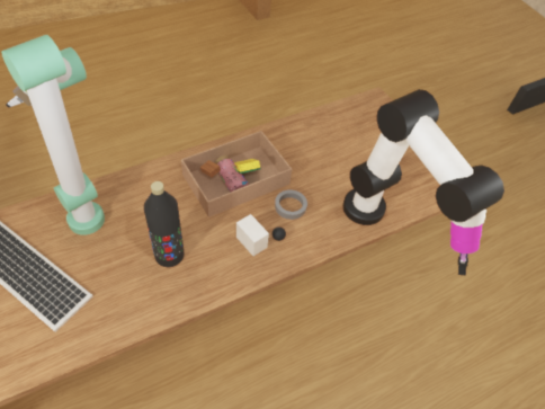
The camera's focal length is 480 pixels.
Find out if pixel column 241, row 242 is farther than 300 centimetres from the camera no
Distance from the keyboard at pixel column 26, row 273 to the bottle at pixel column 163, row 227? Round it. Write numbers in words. forty-four centimetres
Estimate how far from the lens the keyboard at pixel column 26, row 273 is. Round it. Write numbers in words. one hundred thirty centimetres
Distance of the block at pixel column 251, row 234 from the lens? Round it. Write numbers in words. one hundred thirty-seven centimetres
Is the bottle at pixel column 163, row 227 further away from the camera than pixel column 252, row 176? no
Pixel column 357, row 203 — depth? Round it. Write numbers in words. one hundred fifty centimetres
